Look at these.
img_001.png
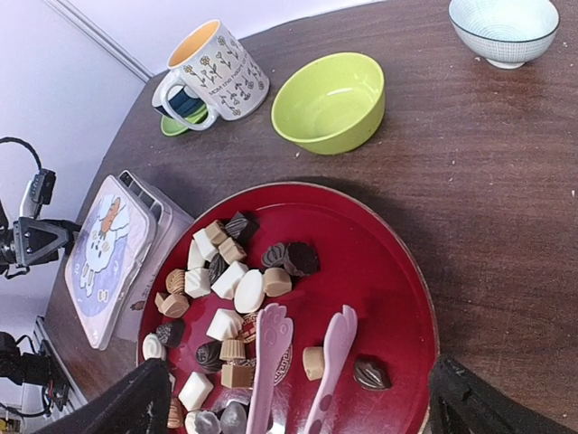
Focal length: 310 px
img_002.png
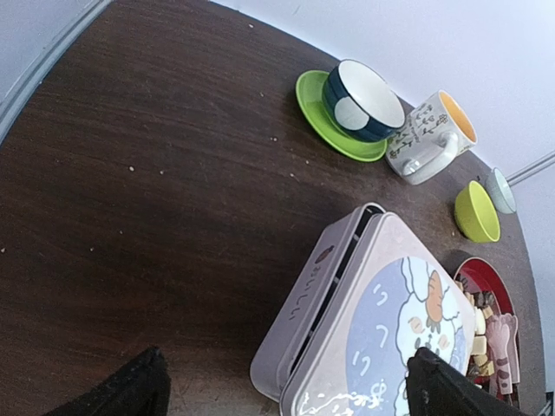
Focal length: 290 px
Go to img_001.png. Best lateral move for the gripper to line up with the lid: left.
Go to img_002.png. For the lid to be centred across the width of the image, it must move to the left.
